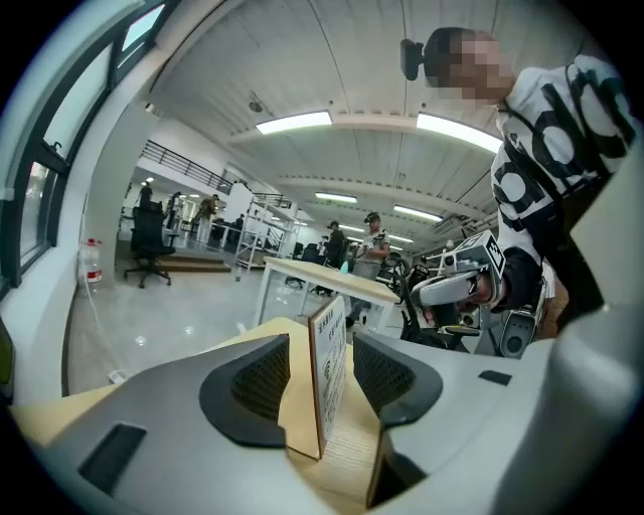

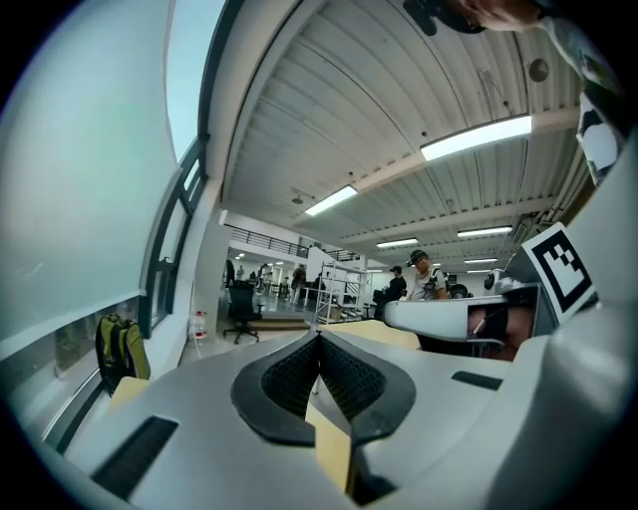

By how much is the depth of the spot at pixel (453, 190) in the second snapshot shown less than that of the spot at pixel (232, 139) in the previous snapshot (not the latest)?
50 cm
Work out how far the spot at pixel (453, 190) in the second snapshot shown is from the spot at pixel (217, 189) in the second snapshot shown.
About 385 cm
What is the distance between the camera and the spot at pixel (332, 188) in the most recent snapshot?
About 251 cm
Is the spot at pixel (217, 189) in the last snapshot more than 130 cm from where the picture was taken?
Yes
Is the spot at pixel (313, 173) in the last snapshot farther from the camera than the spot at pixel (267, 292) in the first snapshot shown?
Yes
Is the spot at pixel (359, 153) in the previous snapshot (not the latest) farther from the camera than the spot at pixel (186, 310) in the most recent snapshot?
Yes
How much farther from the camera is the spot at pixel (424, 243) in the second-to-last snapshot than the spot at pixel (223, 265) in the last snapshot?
281 cm
